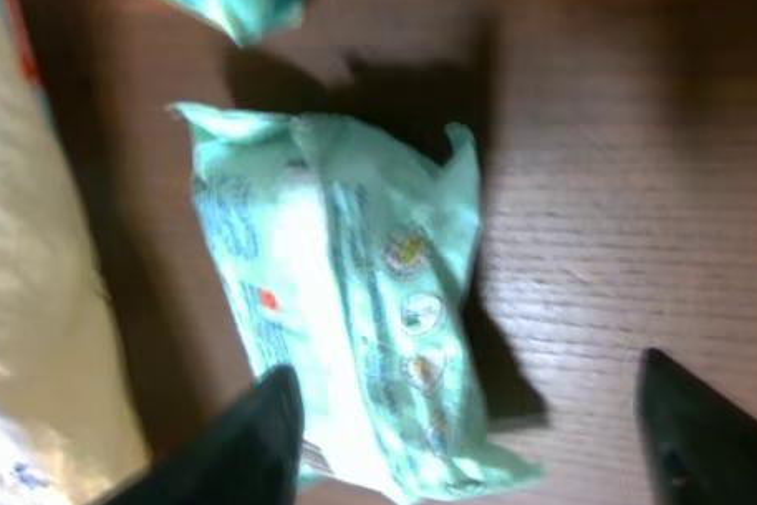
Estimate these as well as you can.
Prompt: Which lateral direction in the image, right or left, should the white bag at <35, 432> be shifted to align with the gripper? Answer in JSON.
Response: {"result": "right"}

Prompt: Tell me the move, in the camera's own directions (left/right, up/down, forward/back), that brings the white bag at <35, 432> to where the green packet at <340, 219> is. Answer in mm. Positive means right and down and forward. Answer in JSON.
Response: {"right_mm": 83, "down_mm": -54, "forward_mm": -30}

